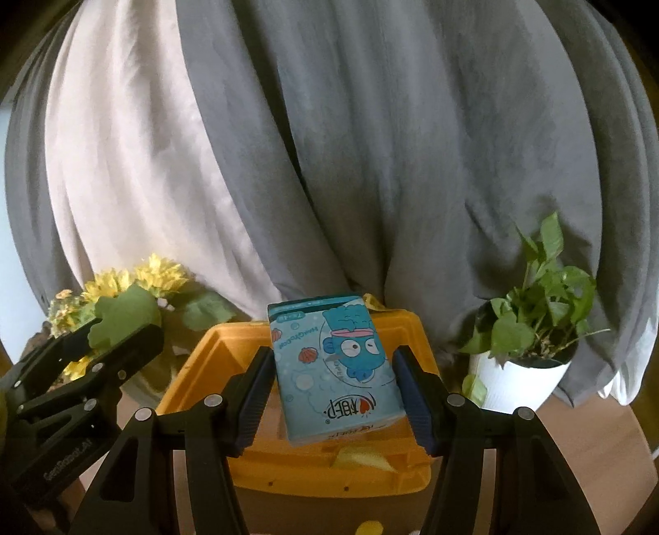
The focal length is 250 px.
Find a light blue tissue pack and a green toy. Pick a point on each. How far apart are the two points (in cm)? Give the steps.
Light blue tissue pack: at (335, 370), depth ≈ 10.4 cm
Green toy: at (123, 312), depth ≈ 11.3 cm
Gap in the image plane ≈ 13.0 cm
Depth gap = 11.3 − 10.4 = 0.9 cm
Straight-line distance = √(gap in the image plane² + depth gap²) = √(13.0² + 0.9²) = 13.0 cm
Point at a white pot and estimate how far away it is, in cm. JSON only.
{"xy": [522, 374], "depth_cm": 18.6}
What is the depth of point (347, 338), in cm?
11.6
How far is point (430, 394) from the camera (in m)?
0.08
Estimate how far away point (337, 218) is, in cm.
31.1
